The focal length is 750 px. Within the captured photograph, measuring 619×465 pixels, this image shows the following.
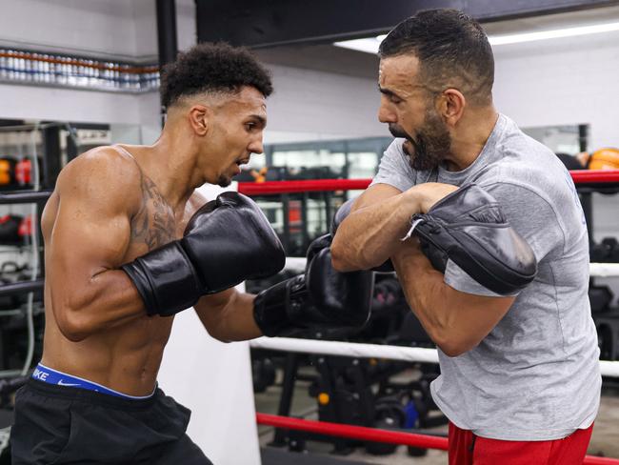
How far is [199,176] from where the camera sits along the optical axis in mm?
1647

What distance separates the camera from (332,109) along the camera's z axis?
802cm

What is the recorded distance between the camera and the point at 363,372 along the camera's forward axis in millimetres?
4277

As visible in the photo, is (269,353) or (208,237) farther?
(269,353)

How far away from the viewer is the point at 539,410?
3.99ft

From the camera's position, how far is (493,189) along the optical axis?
1166 mm

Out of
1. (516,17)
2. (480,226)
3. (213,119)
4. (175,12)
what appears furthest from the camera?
(175,12)

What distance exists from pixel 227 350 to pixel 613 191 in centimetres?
238

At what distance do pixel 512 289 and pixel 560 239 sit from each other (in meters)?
0.16

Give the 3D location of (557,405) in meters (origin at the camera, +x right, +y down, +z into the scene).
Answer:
(0.40, 0.28, 1.21)

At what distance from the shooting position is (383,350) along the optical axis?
2.23 meters

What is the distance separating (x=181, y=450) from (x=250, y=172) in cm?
440

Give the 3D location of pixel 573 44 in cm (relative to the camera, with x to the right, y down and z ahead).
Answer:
(219, -156, 627)

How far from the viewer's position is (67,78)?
5.57 meters

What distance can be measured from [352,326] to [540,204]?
70cm

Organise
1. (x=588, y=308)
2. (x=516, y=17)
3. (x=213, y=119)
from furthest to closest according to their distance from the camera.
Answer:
(x=516, y=17) → (x=213, y=119) → (x=588, y=308)

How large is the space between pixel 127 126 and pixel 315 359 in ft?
9.76

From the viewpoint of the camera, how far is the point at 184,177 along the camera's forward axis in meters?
1.63

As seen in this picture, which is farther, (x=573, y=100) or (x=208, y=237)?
(x=573, y=100)

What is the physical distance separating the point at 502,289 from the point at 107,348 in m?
0.82

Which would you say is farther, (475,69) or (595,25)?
(595,25)

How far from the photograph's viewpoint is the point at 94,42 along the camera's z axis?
5848mm

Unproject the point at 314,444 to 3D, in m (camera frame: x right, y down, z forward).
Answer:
(0.03, 1.16, 4.14)
